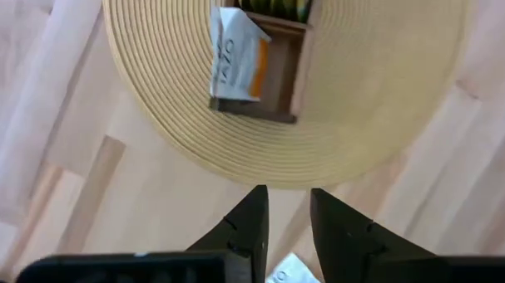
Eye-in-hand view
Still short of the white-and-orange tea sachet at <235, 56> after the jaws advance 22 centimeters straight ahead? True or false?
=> false
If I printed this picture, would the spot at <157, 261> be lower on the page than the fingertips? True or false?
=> true
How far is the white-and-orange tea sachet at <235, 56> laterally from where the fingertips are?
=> left 3.7 centimeters
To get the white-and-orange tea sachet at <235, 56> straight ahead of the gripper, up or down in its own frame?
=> up
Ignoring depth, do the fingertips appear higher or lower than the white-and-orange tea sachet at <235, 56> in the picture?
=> lower
